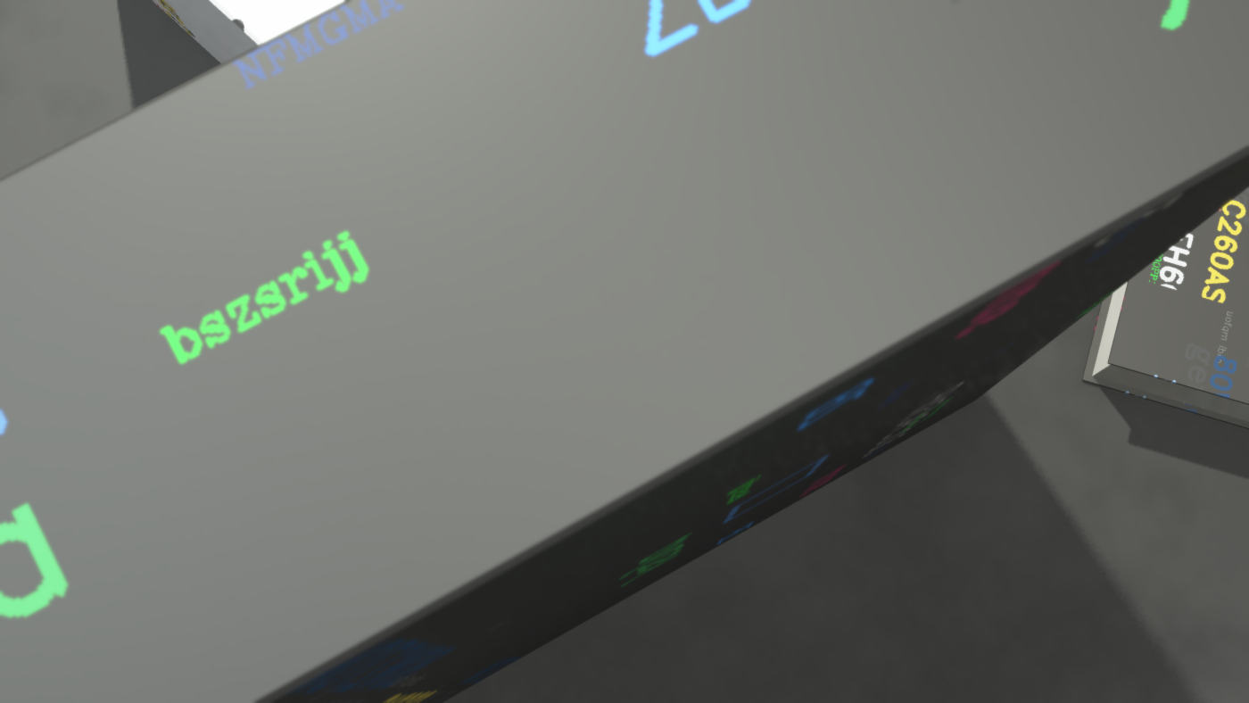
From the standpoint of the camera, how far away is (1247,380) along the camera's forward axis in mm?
360

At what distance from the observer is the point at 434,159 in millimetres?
170

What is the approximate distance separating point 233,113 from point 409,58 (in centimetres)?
2.0

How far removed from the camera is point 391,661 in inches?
7.49

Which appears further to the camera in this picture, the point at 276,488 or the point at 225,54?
the point at 225,54

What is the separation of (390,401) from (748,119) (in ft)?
0.158

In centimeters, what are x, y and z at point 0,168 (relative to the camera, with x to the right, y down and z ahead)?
(-15.3, -4.5, 39.3)

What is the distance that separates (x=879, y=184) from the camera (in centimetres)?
16.9

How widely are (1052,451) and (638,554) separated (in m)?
0.164

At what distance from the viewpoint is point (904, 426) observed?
0.318 meters

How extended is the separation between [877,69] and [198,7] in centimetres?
21.5

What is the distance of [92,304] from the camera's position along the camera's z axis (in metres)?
0.167

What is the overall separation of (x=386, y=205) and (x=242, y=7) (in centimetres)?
17.1

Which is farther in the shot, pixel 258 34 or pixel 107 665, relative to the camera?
pixel 258 34

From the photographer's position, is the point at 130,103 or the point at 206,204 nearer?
the point at 206,204

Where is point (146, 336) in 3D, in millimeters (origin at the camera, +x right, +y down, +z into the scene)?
(-49, -2, 166)

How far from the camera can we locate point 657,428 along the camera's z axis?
16.4cm

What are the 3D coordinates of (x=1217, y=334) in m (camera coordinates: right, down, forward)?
(0.134, -0.004, 0.362)

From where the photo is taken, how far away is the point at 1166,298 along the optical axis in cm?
36.3

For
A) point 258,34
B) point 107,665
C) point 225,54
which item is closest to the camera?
point 107,665

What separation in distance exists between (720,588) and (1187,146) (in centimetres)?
21.9

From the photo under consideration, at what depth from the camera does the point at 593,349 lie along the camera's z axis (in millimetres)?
166

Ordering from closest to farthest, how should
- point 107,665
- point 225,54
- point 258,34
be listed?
1. point 107,665
2. point 258,34
3. point 225,54
